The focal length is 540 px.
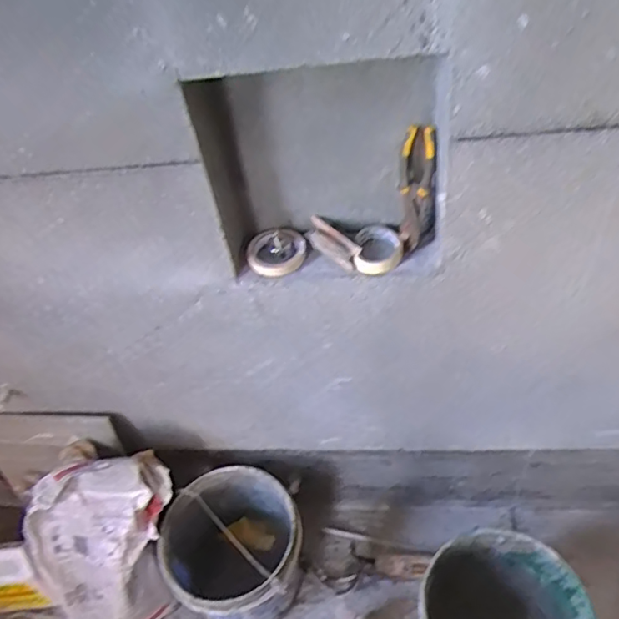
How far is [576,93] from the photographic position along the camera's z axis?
0.664m

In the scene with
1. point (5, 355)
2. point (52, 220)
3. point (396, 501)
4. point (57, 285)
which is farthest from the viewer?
point (396, 501)

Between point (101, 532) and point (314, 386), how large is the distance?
551 mm

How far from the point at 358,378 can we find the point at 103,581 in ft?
2.344

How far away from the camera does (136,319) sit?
99.5cm

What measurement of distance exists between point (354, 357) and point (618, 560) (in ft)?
3.257

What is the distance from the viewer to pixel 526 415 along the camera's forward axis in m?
1.182

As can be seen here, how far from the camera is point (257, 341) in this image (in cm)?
103.9

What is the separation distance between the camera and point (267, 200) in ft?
3.119

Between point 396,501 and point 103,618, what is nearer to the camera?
point 103,618

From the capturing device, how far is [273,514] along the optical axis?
135.5 centimetres

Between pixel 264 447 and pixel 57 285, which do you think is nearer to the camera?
pixel 57 285

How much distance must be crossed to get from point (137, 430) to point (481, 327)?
796mm

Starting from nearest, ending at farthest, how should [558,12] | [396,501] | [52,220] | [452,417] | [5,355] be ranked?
[558,12] < [52,220] < [5,355] < [452,417] < [396,501]

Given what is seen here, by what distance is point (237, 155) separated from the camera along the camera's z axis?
2.838 feet

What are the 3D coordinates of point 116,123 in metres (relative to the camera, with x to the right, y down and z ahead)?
(-0.280, -0.270, 0.785)

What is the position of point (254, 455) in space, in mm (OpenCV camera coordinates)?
(-136, 358, 1325)

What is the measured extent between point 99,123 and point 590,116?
0.664m

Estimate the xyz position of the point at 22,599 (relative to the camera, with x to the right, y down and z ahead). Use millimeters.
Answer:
(-704, 712, 1332)

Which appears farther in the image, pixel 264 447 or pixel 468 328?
pixel 264 447

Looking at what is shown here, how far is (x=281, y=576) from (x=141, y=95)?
3.110 feet

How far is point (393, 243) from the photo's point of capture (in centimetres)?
90.3

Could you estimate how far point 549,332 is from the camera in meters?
0.983
